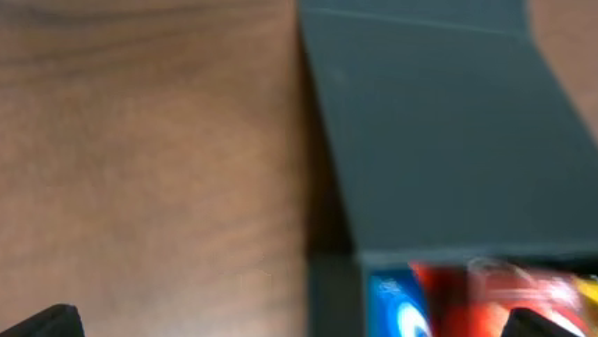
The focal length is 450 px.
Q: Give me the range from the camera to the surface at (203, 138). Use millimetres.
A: 276 millimetres or so.
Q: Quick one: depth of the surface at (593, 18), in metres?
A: It's roughly 0.399 metres from the lens.
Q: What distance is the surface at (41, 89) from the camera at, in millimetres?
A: Its depth is about 250 millimetres.
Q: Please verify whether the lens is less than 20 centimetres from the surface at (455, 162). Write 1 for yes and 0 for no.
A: 0
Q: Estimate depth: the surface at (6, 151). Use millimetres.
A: About 241 millimetres from the camera.
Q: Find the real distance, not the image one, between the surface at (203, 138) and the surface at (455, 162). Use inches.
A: Best guess: 5.9 inches.
